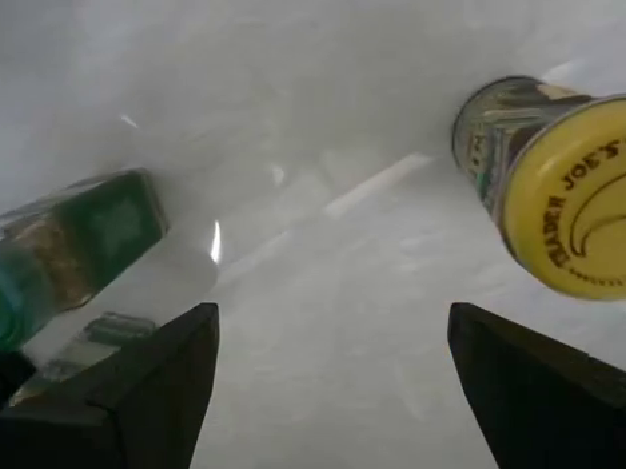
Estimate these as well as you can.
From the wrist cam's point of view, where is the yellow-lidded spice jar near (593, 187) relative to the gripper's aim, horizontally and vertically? 59mm to the right; 34mm up.
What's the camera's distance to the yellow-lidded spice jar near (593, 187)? ~100mm.
